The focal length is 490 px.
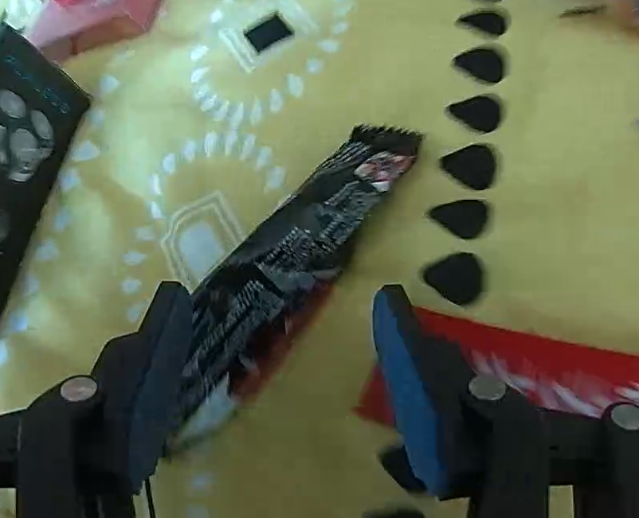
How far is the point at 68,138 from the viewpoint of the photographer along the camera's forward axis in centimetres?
22.9

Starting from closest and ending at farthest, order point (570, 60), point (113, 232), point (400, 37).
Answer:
point (570, 60), point (400, 37), point (113, 232)

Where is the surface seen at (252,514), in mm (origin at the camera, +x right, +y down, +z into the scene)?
(-18, 76, 130)

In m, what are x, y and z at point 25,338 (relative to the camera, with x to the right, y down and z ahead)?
(-0.132, 0.042, 0.194)

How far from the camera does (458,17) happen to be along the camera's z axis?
0.512 feet

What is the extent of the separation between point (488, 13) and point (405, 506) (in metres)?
0.16

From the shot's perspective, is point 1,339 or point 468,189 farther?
point 1,339

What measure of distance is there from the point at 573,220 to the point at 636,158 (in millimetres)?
27

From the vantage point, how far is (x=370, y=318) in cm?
13.9

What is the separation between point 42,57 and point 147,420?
8.20 inches

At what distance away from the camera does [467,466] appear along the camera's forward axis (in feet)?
0.25

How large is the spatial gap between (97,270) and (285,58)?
11.7cm

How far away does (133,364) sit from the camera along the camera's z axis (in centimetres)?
8.5

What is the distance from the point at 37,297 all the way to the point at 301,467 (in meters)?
0.15

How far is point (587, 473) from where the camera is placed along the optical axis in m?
0.08

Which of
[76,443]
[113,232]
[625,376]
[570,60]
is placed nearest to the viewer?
[76,443]

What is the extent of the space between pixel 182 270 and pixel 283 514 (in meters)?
0.09

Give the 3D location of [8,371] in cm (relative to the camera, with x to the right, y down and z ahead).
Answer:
(-14.2, 5.9, 19.1)

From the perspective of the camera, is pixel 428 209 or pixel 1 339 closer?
pixel 428 209

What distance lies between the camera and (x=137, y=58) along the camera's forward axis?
0.23 meters

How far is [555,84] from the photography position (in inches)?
5.28

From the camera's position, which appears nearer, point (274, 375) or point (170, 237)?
point (274, 375)

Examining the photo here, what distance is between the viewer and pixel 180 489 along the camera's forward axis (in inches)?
5.57
